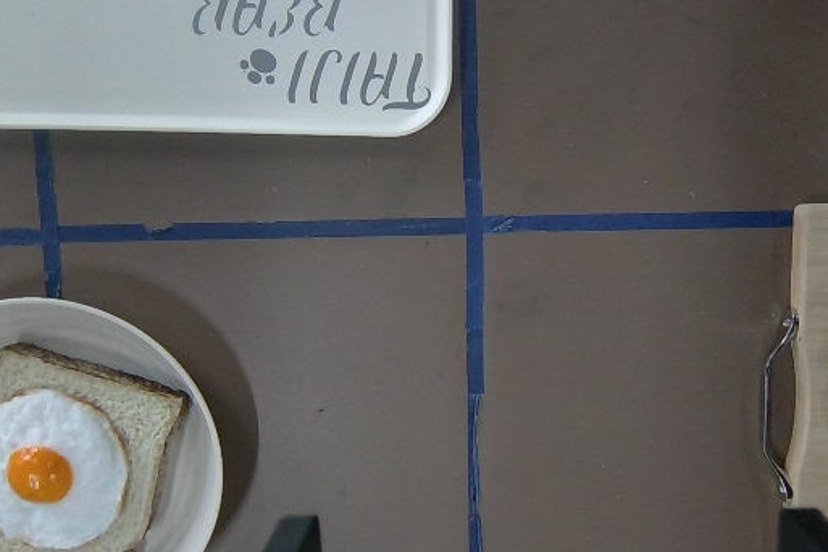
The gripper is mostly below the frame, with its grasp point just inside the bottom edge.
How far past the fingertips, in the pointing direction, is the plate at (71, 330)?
around 0.266 metres
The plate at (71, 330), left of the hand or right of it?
left
